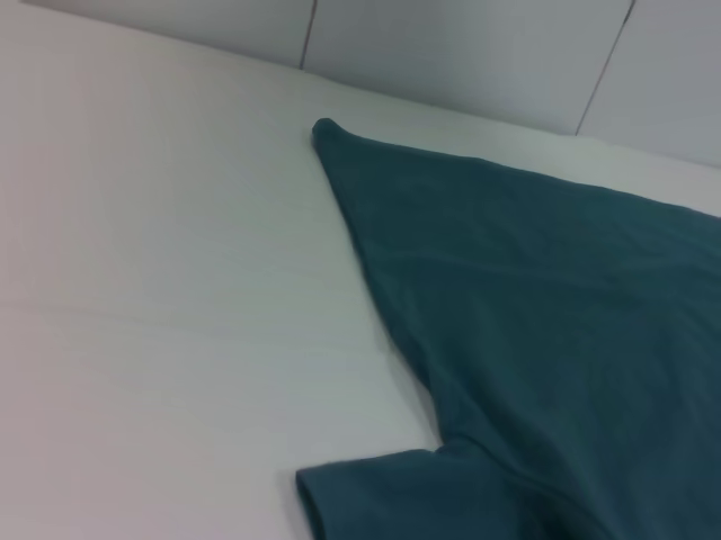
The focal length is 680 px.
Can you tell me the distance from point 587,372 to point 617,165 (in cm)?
54.9

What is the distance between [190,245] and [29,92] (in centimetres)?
24.1

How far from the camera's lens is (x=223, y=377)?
0.995ft

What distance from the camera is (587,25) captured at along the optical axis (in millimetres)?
880

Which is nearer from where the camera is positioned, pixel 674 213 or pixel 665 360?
pixel 665 360

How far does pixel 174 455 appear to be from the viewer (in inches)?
10.12

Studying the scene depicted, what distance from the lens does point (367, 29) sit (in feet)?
2.759

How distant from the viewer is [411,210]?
530mm

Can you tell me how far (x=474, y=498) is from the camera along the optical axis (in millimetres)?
275

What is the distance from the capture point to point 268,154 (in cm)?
56.4

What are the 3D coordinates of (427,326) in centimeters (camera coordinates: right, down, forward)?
(4.1, 2.9, 37.9)

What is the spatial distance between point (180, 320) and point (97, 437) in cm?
8.8

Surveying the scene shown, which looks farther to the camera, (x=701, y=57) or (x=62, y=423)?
(x=701, y=57)

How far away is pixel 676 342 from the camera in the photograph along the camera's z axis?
0.457 metres

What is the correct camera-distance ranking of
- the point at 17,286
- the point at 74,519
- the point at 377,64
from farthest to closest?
1. the point at 377,64
2. the point at 17,286
3. the point at 74,519

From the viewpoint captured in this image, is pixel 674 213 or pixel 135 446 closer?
pixel 135 446

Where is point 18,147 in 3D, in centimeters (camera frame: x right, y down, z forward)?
(-21.6, -8.2, 44.7)

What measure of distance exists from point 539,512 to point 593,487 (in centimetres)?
3.3

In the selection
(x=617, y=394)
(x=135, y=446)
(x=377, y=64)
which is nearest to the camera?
(x=135, y=446)

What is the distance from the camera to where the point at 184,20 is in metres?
0.800

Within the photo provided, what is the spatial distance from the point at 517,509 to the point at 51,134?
0.391 m

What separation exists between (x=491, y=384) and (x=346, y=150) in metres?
0.315

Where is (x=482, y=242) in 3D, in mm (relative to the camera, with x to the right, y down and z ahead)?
(97, -24, 512)
